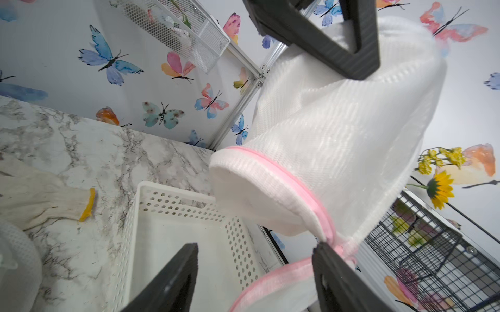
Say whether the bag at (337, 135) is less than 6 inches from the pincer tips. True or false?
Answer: True
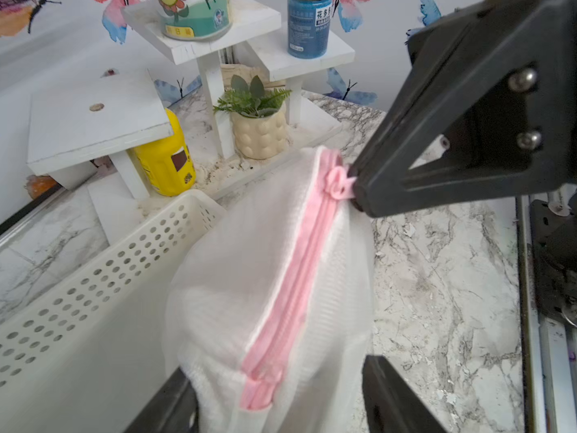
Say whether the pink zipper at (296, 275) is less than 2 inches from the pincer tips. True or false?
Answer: True
